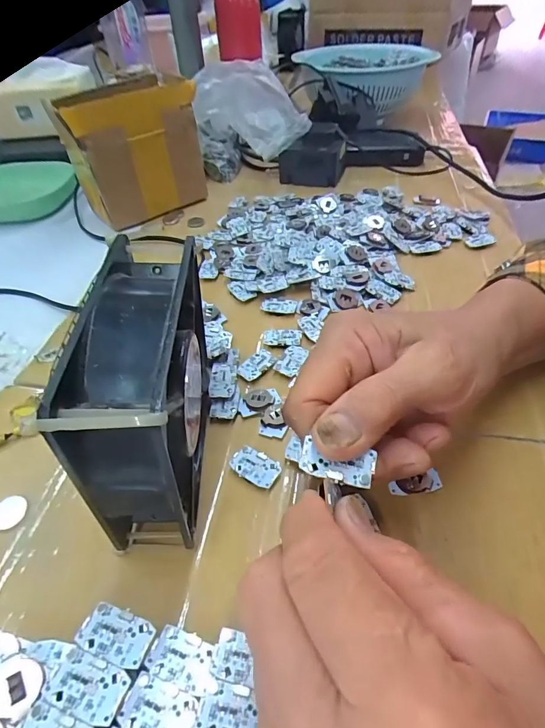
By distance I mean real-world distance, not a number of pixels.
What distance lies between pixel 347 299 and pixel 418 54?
1.802ft

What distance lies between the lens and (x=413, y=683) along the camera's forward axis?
0.08 metres

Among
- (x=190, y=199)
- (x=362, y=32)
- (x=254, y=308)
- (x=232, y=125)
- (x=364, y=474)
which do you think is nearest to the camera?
(x=364, y=474)

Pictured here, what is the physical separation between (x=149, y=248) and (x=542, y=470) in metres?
0.40

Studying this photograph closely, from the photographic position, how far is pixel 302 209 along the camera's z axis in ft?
1.47

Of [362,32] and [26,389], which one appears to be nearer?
[26,389]

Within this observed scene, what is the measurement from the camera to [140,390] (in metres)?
0.15

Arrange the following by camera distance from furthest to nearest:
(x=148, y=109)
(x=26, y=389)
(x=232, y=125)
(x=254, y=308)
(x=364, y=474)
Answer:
(x=232, y=125) > (x=148, y=109) > (x=254, y=308) > (x=26, y=389) > (x=364, y=474)

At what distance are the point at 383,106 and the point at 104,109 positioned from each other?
1.461 feet

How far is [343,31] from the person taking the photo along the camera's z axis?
3.189ft

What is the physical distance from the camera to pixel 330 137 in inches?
19.63

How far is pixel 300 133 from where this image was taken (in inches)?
19.57

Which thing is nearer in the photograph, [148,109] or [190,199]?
[148,109]

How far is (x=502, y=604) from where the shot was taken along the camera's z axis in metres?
0.18

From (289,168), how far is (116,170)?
211mm

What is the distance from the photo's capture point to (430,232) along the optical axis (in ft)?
1.33

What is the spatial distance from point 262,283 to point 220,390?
119 mm

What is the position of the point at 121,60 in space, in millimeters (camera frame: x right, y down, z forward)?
(-220, -442, 582)

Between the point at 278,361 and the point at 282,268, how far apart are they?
11.3 cm

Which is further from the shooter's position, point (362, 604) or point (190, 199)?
point (190, 199)

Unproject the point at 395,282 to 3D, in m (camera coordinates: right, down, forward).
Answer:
(0.108, -0.071, 0.349)

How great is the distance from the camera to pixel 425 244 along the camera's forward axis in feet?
1.30

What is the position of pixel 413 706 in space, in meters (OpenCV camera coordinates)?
(0.026, 0.064, 0.075)
